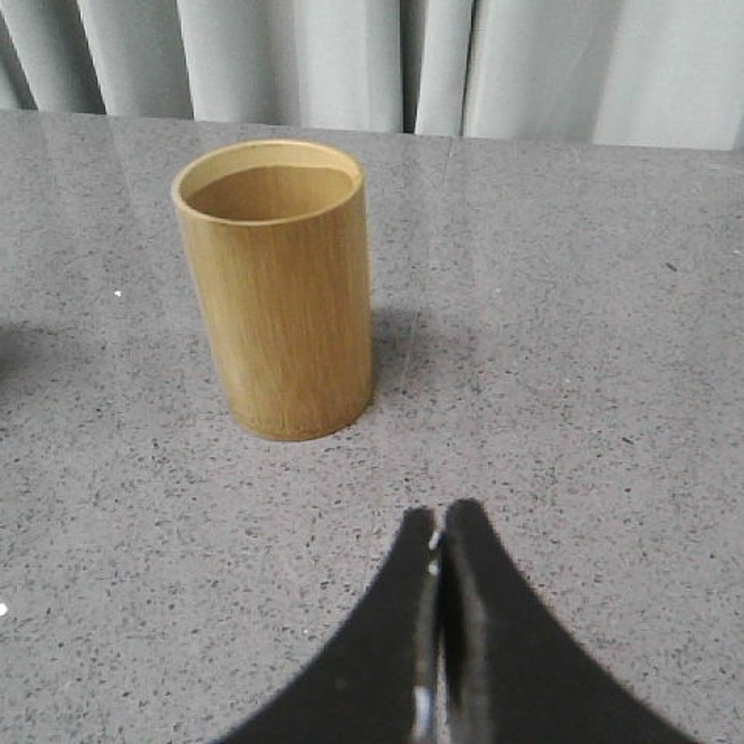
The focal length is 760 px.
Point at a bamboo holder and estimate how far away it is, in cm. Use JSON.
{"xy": [245, 225], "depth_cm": 30.5}
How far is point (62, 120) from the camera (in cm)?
67.8
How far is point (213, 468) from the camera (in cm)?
37.4
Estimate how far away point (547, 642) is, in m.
0.077
